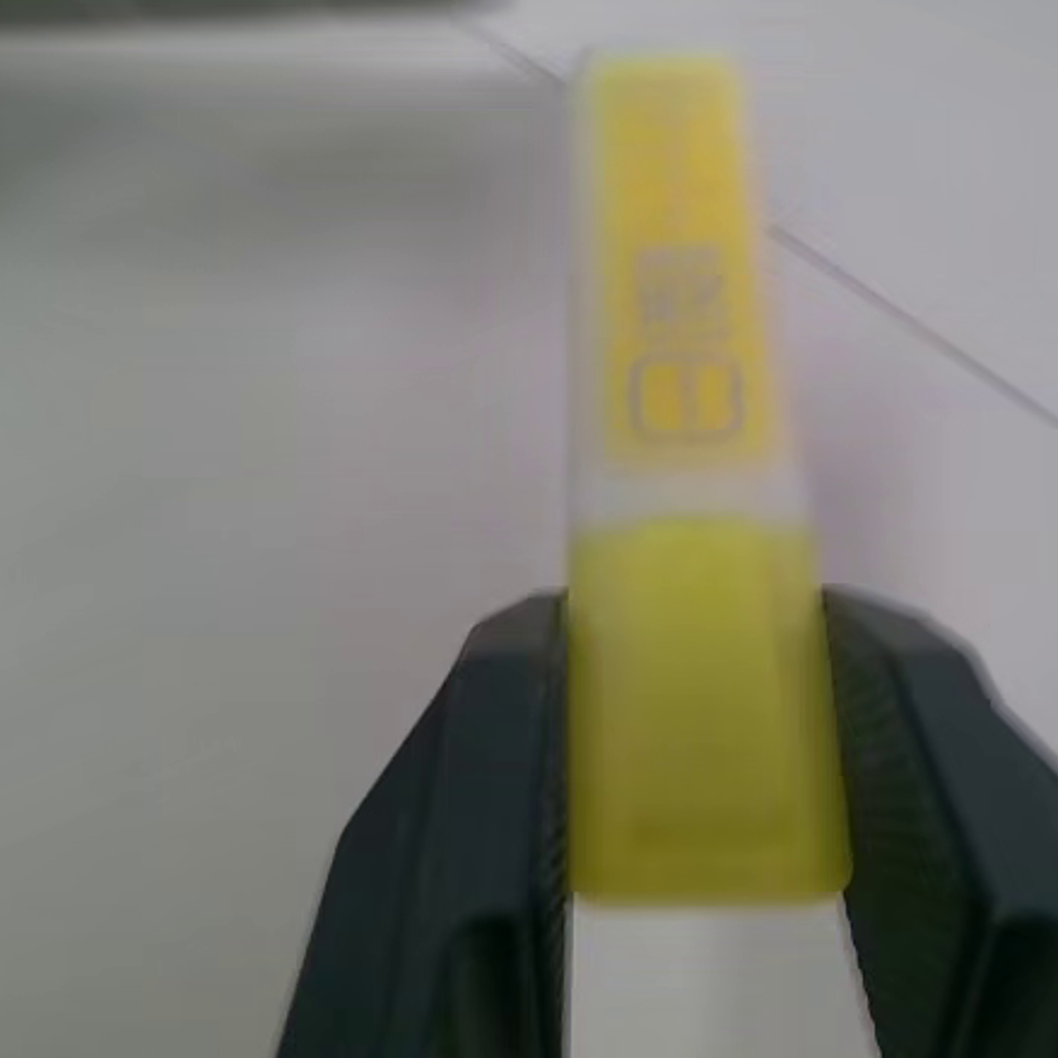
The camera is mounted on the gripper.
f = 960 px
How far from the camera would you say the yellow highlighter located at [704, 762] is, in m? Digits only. 0.081
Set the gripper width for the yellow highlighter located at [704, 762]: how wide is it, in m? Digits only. 0.023
